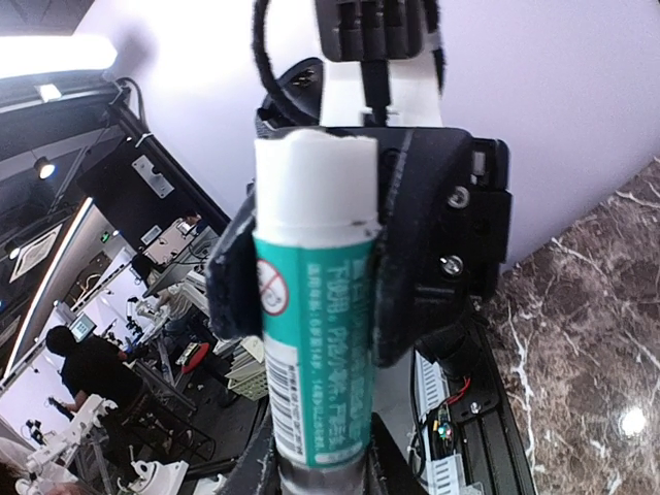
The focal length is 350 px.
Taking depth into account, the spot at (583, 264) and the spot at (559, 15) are 42.8 cm apart.
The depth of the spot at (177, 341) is 309.8 cm.
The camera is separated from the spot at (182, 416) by 295.4 cm.
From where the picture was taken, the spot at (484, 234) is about 10.9 cm away.
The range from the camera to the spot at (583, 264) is 45.2 cm.
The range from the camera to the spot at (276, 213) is 6.1 cm.
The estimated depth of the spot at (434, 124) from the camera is 13.0 cm.
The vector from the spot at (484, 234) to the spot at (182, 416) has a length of 355.1 cm.
